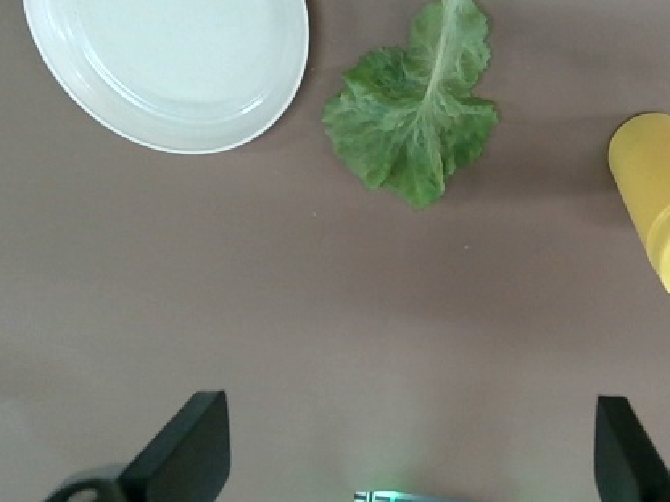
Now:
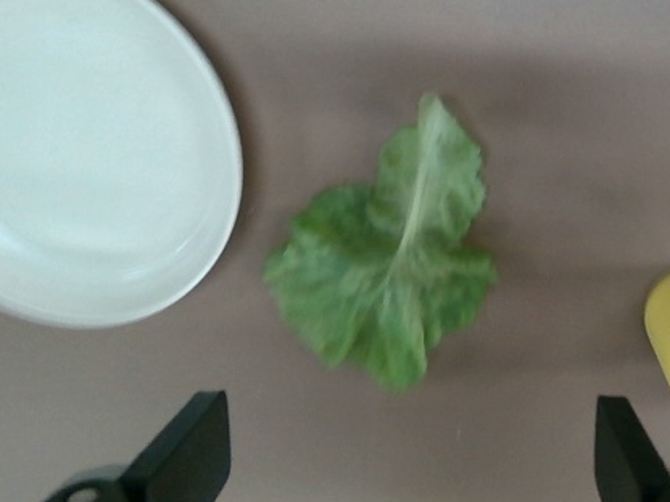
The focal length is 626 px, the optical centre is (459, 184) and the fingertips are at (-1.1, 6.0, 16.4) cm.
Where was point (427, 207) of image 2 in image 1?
[446, 62]
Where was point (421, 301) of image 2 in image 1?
[440, 139]
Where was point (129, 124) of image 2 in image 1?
[222, 0]
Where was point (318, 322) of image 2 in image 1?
[363, 155]
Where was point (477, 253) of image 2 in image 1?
[483, 102]
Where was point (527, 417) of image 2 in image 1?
[518, 234]
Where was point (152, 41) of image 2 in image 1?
out of view
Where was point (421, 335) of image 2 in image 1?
[440, 164]
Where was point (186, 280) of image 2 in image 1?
[262, 122]
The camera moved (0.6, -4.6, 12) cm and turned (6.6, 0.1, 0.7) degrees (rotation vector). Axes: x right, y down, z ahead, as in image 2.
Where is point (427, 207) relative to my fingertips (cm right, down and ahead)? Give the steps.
Match in image 1: (446, 62)
Lens distortion: small
With the camera's turn undone = (446, 62) rotated by (-6.6, -0.1, -0.7) degrees = (444, 136)
Parallax in y = 136 − 207 = -71 px
Pixels from centre = 136 − 184 = -48 px
Depth = (focal length × move down − pixels from centre × move ahead) ÷ parallax = (626 × (-4.6) − (-48) × 12) ÷ (-71) = (-2879.6 − (-576)) ÷ (-71) = -2303.6 ÷ (-71) = 32.4 cm
Right of the camera = (x − centre x) × depth ÷ focal length = (427 − 459) × 32.4 ÷ 626 = -1.7 cm
Down from the camera = (y − centre y) × depth ÷ focal length = (207 − 184) × 32.4 ÷ 626 = 1.2 cm
Offset = (right, down, depth) − fingertips = (-1.7, 1.2, 32.4) − (-1.1, 6.0, 16.4) = (-0.6, -4.8, 16.0) cm
Between the fingers? no
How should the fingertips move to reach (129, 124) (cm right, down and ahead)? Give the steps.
Match in image 1: (222, 0)
Lens distortion: small
With the camera's turn undone = (222, 0) rotated by (-6.6, -0.1, -0.7) degrees = (225, 79)
Parallax in x = 225 − 129 = 96 px
Pixels from centre = 225 − 459 = -234 px
Depth = (focal length × move right − pixels from centre × move ahead) ÷ parallax = (626 × 0.6 − (-234) × 12) ÷ 96 = (375.6 − (-2808)) ÷ 96 = 3183.6 ÷ 96 = 33.2 cm
Right of the camera ≈ -17.7 cm
Down from the camera ≈ -3.2 cm
Offset = (right, down, depth) − fingertips = (-17.7, -3.2, 33.2) − (-1.1, 6.0, 16.4) = (-16.6, -9.2, 16.8) cm
Between the fingers? no
